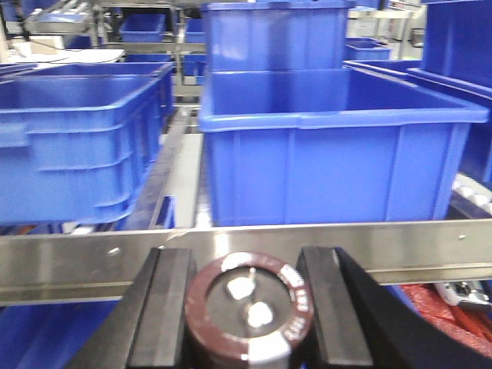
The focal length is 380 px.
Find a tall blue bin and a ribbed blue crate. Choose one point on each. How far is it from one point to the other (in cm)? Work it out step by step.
Tall blue bin: pixel (475, 165), depth ≈ 59.5 cm
Ribbed blue crate: pixel (320, 151), depth ≈ 45.6 cm
Offset in the image plane ≈ 26.7 cm
Depth offset = 59.5 - 45.6 = 13.9 cm
Distance = √(offset in the image plane² + depth offset²) = √(26.7² + 13.9²) = 30.1 cm
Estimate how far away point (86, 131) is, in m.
0.468
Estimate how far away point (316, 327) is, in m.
0.083
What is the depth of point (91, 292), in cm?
49.1
